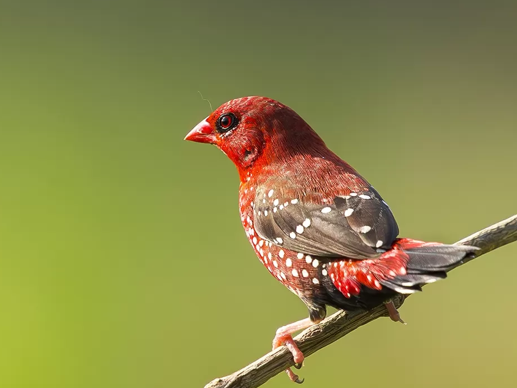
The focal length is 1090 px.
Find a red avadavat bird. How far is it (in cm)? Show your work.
Location: (316, 216)
Edges: (217, 110), (398, 318)
Apparent size = √((398 − 217)² + (318 − 110)²) = 276 px
Real size ≈ 7.2 cm
Depth = focal length × real size ÷ apparent size = 1090 × 7.2 ÷ 276 = 28.4 cm
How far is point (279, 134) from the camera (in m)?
0.289
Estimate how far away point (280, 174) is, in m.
0.290
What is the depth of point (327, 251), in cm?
27.3
